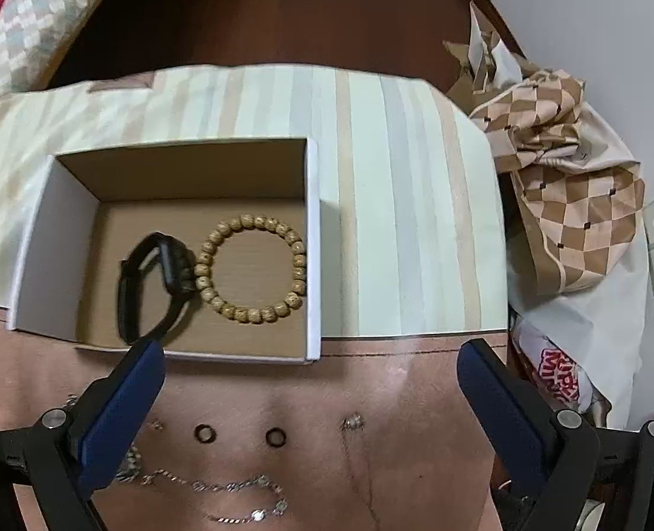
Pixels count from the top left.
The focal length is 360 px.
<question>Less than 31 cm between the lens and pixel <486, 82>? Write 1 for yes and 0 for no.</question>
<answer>0</answer>
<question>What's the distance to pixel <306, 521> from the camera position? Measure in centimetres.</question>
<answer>19.5</answer>
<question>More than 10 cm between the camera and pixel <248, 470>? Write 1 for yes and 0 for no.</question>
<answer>1</answer>
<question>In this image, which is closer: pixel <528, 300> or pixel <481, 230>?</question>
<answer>pixel <481, 230></answer>
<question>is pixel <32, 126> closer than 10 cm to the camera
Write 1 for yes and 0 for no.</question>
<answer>0</answer>
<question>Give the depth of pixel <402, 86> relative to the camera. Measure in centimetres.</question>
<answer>29.3</answer>
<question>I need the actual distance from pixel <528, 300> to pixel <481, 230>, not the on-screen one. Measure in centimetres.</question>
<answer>45.3</answer>
